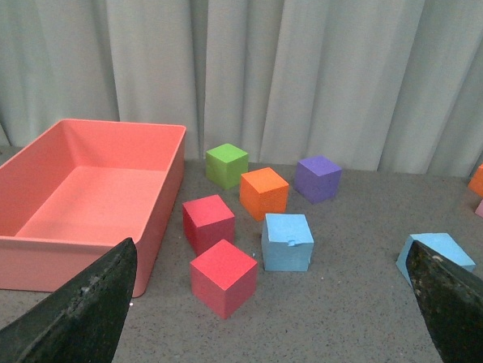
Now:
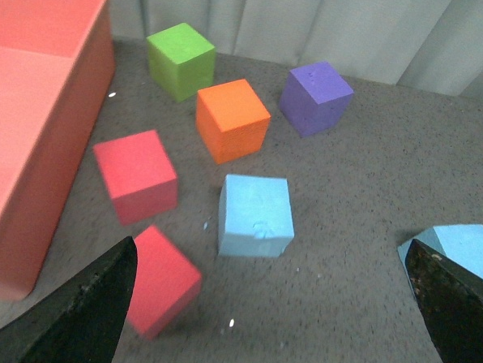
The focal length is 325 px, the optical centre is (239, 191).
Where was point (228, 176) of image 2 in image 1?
[266, 214]
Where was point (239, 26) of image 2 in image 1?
[260, 143]
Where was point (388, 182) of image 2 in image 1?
[381, 226]
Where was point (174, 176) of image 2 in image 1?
[233, 215]
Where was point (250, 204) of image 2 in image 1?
[282, 227]
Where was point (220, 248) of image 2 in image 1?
[266, 266]
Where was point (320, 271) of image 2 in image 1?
[339, 279]
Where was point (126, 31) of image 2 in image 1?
[186, 153]
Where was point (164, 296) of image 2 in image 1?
[237, 272]
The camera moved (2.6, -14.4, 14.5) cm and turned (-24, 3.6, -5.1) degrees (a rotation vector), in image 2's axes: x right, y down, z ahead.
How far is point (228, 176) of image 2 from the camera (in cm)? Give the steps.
Same point in image 1: (266, 214)
Lens distortion: small
Corrected for the turn = (266, 214) rotated by (24, -3.6, 5.1) degrees = (250, 75)
Disparity in y = 75 − 176 = -101 px
Pixels from centre = 75 − 191 = -116 px
Depth = (focal length × move down − pixels from centre × move ahead) ÷ disparity = (325 × (-14.4) − (-116) × 14.5) ÷ (-101) = (-4680 − (-1682)) ÷ (-101) = -2998 ÷ (-101) = 29.7 cm
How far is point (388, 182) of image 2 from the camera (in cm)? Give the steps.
Same point in image 1: (381, 226)
Lens distortion: small
Corrected for the turn = (381, 226) rotated by (24, -3.6, 5.1) degrees = (364, 99)
Disparity in y = 99 − 182 = -83 px
Pixels from centre = 99 − 191 = -92 px
Depth = (focal length × move down − pixels from centre × move ahead) ÷ disparity = (325 × (-14.4) − (-92) × 14.5) ÷ (-83) = (-4680 − (-1334)) ÷ (-83) = -3346 ÷ (-83) = 40.3 cm
